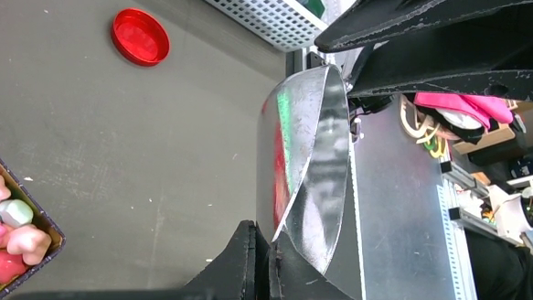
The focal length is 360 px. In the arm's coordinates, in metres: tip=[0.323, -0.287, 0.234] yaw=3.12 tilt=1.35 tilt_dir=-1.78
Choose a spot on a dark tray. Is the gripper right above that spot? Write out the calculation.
Dark tray: at (50, 238)
Going straight down, the gripper lands at: (103, 283)
Gap right in the picture ~ -0.054 m
Gap up in the picture ~ 0.022 m
Picture right, in the arm's axes = (cos(yaw), sin(yaw)) = (cos(3.12), sin(3.12)) = (-1.000, 0.022)
Picture up, in the arm's axes = (-sin(yaw), cos(yaw)) = (-0.022, -1.000)
Move = gap right * picture right + gap up * picture up = -0.054 * (-1.000, 0.022) + 0.022 * (-0.022, -1.000) = (0.054, -0.023) m
New position = tip + move = (0.323, -0.287) + (0.054, -0.023) = (0.377, -0.310) m
Distance to move = sqrt(0.054**2 + (-0.023)**2) = 0.059 m
Lined up (within 0.02 m)? 0.059 >= 0.02, so no
